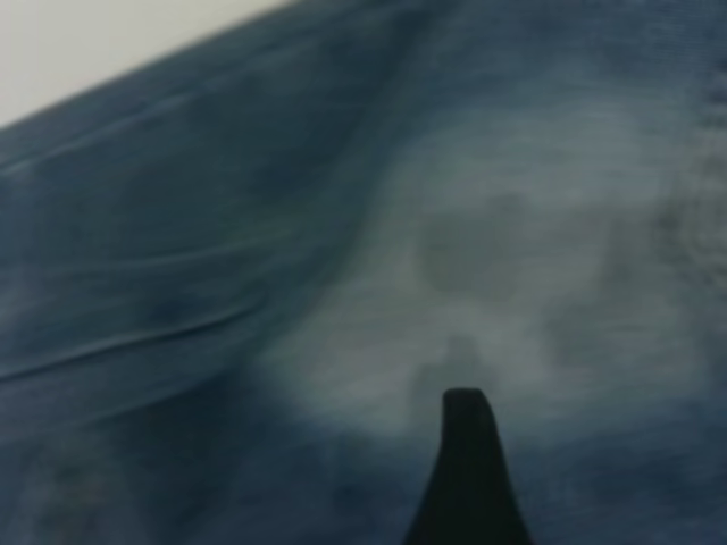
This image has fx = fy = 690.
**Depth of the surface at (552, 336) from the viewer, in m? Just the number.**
0.200

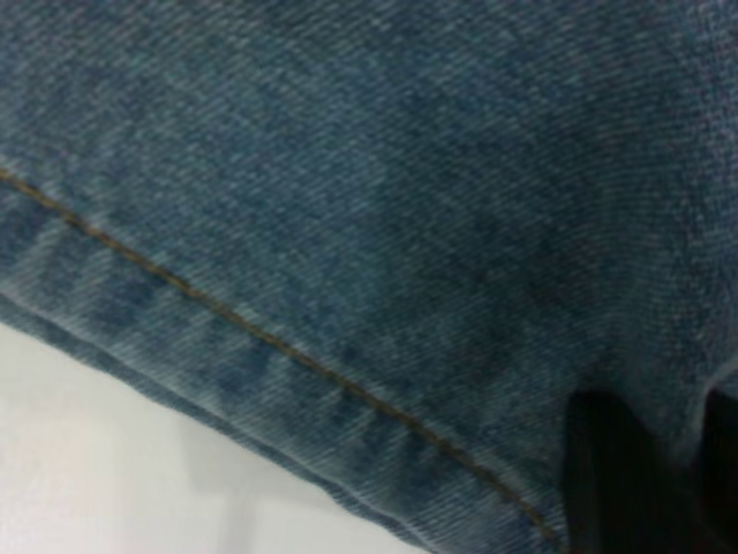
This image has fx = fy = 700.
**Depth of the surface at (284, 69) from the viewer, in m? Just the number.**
0.109

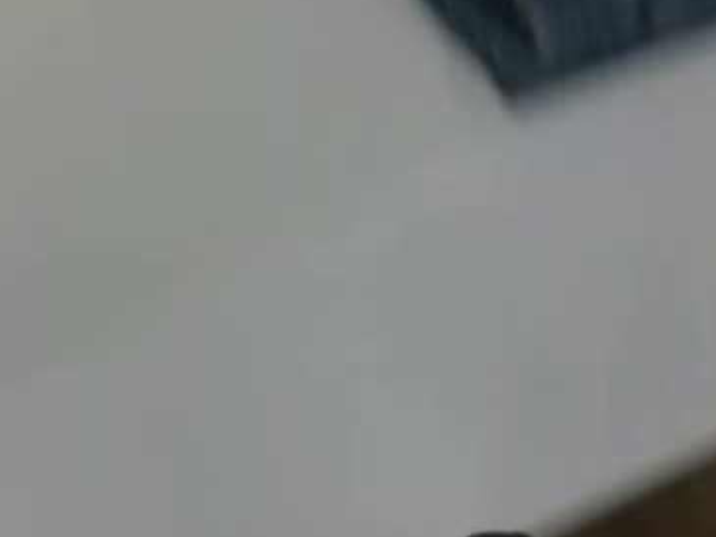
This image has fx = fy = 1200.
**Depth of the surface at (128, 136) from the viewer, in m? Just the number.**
0.515

